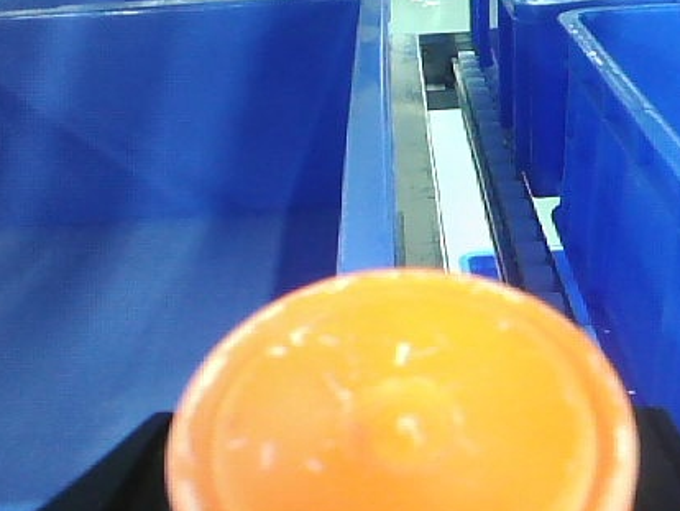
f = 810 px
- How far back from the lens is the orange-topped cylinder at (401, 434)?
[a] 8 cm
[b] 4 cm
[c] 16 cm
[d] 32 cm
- [a]
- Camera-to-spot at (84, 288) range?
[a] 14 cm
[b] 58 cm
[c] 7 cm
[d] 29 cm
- [b]
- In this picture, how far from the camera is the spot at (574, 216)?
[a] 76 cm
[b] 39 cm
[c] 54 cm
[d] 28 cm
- [c]
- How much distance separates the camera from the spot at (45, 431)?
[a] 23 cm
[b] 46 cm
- [b]
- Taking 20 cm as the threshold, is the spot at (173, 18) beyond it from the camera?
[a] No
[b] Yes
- [b]
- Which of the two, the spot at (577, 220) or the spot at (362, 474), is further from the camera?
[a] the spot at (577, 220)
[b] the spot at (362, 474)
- [a]
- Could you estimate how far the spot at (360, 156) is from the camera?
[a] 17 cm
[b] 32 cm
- [b]
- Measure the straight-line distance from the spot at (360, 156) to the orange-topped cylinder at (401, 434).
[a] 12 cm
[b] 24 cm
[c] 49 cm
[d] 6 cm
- [b]
